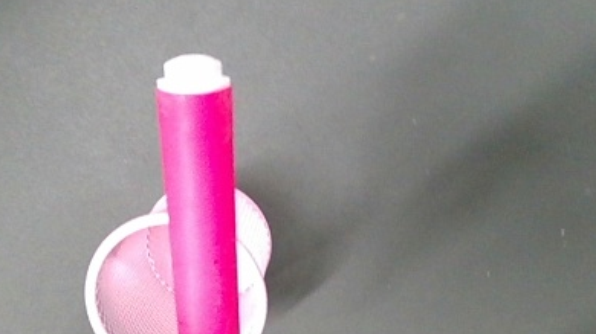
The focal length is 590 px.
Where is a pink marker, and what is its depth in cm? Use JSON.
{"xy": [199, 252], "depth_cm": 12.4}
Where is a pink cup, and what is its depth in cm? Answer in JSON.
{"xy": [129, 316], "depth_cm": 31.6}
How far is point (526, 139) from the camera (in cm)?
34.7
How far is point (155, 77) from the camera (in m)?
0.358
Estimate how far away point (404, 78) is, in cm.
34.5
